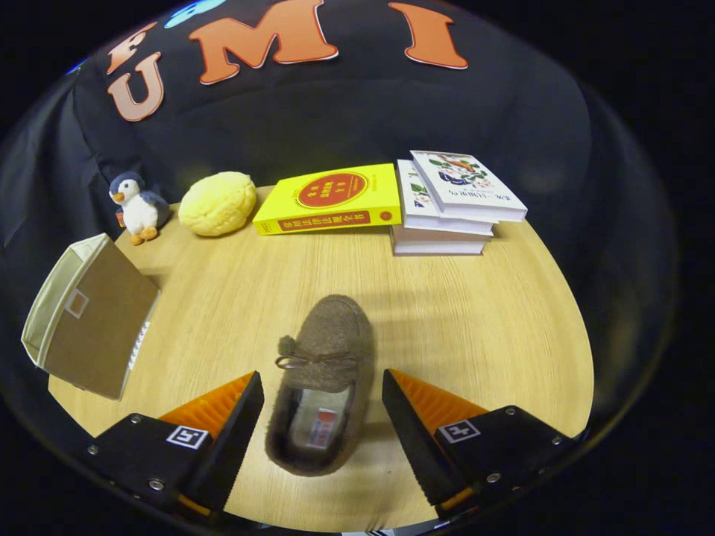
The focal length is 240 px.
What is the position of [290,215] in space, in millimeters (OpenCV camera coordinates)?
(-115, -107, 407)

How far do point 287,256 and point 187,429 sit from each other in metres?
0.364

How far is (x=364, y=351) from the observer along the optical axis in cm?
22.7

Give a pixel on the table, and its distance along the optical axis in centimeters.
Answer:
(470,312), 30.6 centimeters

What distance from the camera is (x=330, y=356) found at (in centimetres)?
20.6

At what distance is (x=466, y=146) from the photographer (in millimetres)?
497

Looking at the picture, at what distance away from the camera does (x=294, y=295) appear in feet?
1.132

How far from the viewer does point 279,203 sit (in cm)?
44.8

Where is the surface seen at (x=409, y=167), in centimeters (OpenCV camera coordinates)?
(11.9, -24.6, 47.9)

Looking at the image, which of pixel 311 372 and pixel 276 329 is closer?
pixel 311 372

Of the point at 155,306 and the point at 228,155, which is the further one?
the point at 228,155

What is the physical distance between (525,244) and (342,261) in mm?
360

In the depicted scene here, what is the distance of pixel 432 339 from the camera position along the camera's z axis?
28.4cm

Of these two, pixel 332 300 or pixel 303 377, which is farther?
pixel 332 300

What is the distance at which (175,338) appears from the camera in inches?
11.59

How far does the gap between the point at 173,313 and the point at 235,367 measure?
0.181m

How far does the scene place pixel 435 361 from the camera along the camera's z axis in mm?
262

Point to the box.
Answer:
(89, 324)

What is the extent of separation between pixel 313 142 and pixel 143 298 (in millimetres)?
556
